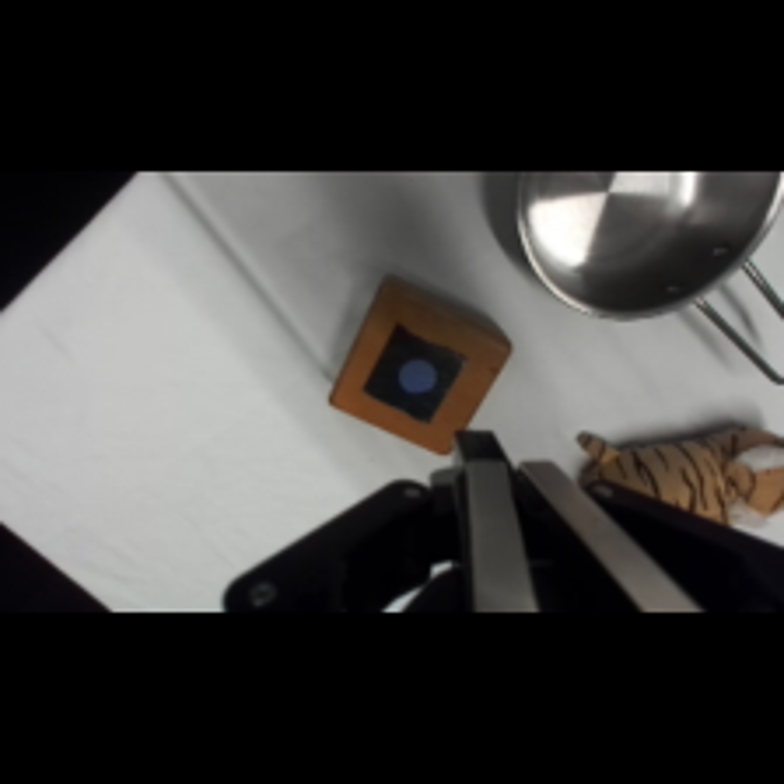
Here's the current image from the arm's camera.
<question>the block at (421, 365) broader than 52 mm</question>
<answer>yes</answer>
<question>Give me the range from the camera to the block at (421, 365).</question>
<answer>The camera is 26.2 cm from the block at (421, 365).</answer>
